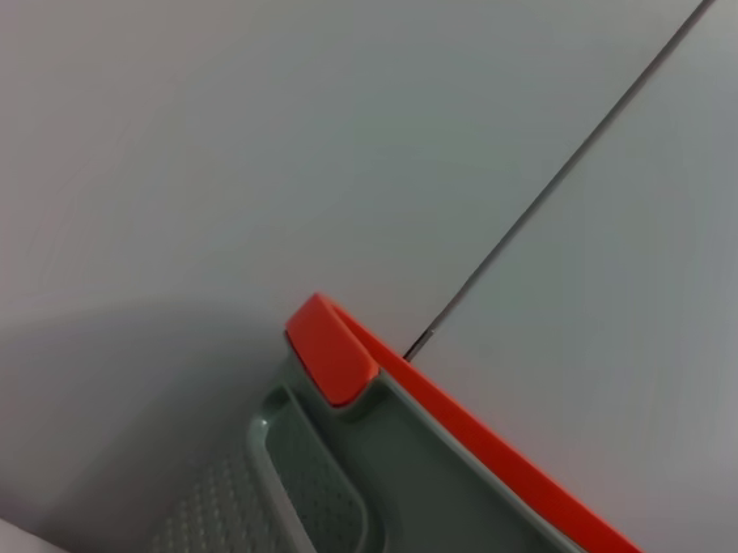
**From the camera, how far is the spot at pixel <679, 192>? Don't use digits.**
Twenty-one inches

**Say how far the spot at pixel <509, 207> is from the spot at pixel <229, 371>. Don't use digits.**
Eight inches

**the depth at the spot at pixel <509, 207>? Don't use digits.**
Nineteen inches

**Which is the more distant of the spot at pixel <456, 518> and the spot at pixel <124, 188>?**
The spot at pixel <124, 188>

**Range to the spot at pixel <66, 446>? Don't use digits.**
Seventeen inches

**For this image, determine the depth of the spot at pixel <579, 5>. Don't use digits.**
Eighteen inches

